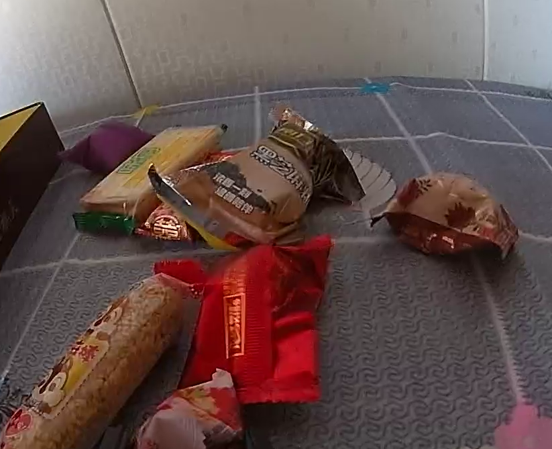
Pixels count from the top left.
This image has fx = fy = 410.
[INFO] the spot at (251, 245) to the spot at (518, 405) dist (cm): 12.1
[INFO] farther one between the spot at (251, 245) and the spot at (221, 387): spot at (251, 245)
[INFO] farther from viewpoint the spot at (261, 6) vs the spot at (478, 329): spot at (261, 6)
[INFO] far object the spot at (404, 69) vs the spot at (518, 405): spot at (404, 69)
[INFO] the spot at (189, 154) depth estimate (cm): 23.7
